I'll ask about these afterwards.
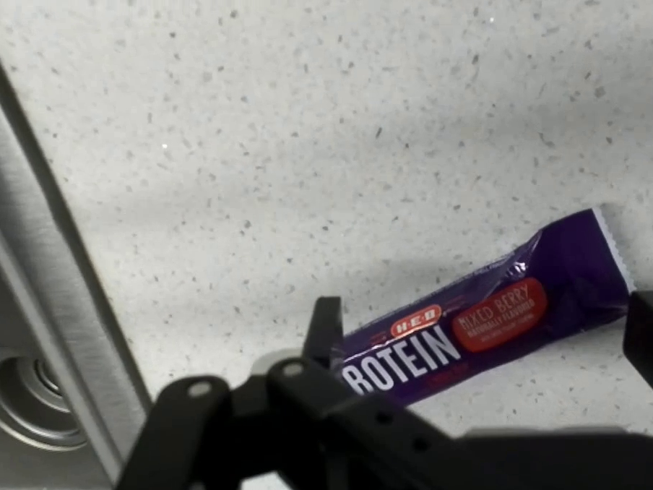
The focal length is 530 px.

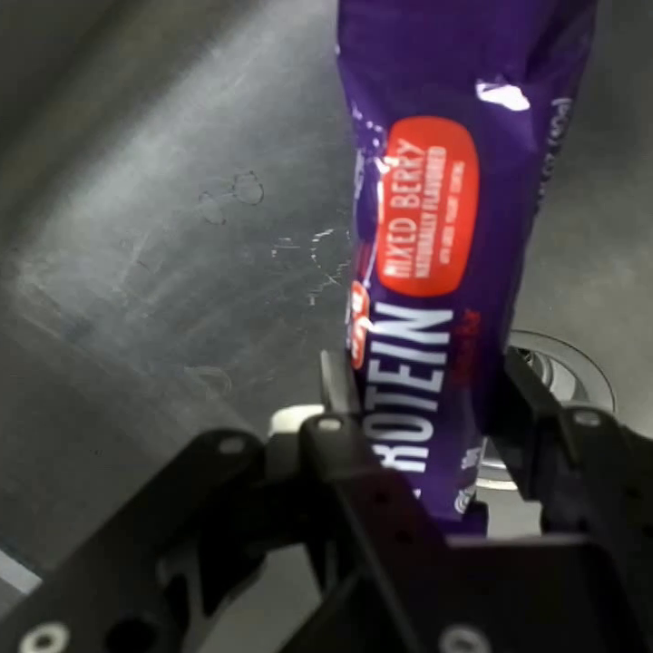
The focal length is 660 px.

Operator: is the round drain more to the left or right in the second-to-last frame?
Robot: Left.
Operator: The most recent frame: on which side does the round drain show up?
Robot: Right.
